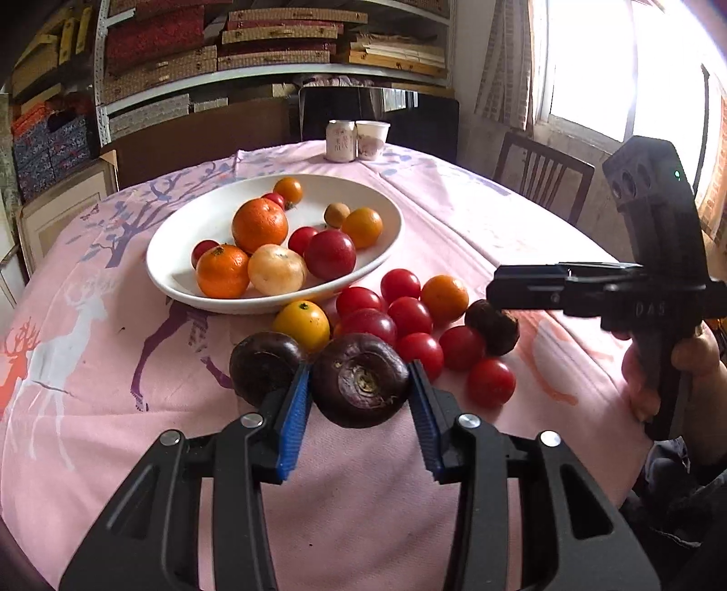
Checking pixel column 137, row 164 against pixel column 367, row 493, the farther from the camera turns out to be pixel column 137, row 164.
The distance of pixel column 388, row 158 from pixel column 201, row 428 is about 59.8 cm.
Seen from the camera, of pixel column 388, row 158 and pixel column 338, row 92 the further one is pixel column 338, row 92.
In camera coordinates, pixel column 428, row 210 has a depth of 36.2 cm.
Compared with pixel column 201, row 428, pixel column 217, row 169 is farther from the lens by 37.3 cm.
